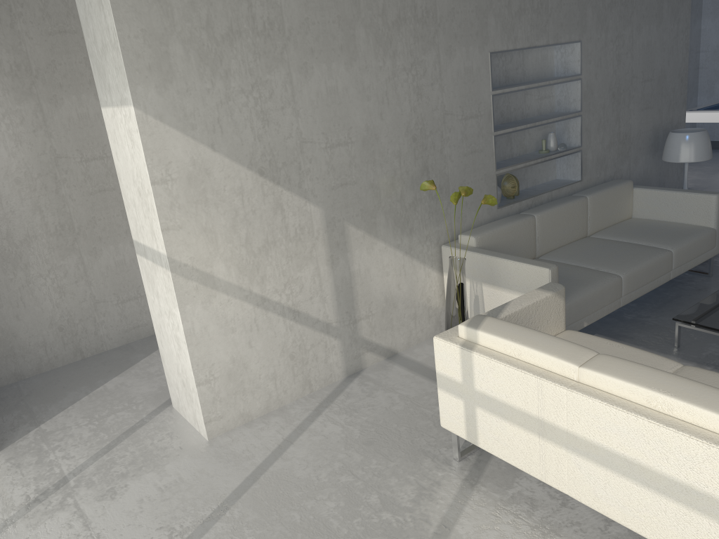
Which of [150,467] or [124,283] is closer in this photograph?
[150,467]

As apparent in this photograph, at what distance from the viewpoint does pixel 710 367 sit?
323 cm

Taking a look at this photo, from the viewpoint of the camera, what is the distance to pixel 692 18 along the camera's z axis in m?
8.19

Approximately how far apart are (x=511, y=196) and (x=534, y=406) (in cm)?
234

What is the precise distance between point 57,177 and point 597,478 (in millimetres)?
3569

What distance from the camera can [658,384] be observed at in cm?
193

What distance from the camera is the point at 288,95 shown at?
3.04m

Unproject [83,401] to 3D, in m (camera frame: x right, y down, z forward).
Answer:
(-1.63, 0.78, 3.69)

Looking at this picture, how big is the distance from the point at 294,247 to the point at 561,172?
248 centimetres

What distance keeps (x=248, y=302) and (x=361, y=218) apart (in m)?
0.80

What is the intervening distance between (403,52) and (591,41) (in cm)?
175

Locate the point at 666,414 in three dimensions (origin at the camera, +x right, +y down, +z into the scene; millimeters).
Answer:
(931, 439, 1887)

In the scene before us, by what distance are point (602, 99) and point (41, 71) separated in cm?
382

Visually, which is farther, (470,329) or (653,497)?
(470,329)

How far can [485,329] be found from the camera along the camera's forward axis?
2.46 metres

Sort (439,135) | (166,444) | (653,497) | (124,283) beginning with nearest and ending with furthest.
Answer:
1. (653,497)
2. (166,444)
3. (439,135)
4. (124,283)

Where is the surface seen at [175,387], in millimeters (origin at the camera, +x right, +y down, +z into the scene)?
(-991, 632, 3347)

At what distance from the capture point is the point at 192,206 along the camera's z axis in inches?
112

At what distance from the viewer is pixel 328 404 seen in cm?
333

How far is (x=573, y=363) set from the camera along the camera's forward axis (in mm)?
2130

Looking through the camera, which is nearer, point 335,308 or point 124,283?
point 335,308

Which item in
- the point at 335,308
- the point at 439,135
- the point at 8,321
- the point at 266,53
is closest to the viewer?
the point at 266,53

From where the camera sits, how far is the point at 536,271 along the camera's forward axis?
3270 millimetres
